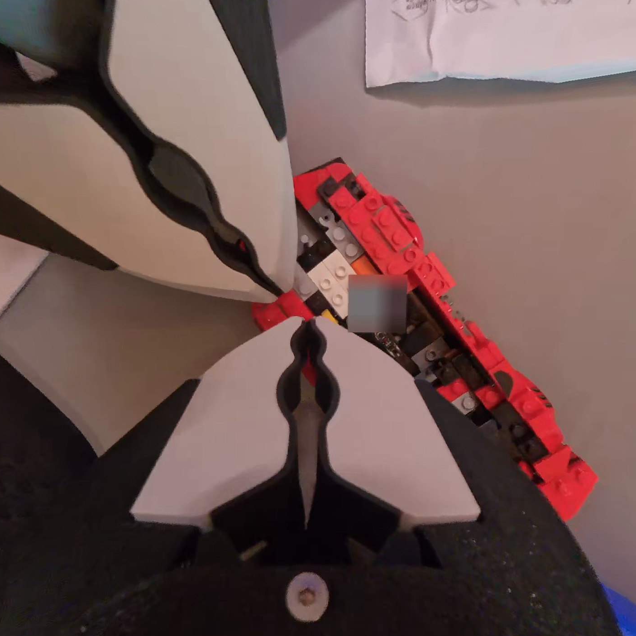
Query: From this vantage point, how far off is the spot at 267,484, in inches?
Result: 2.6in.
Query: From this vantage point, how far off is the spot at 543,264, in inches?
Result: 6.2in.
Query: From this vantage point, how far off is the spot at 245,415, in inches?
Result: 3.2in.
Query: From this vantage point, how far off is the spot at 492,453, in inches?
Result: 2.9in.
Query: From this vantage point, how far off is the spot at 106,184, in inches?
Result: 3.6in.
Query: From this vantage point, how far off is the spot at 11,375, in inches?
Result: 7.2in.
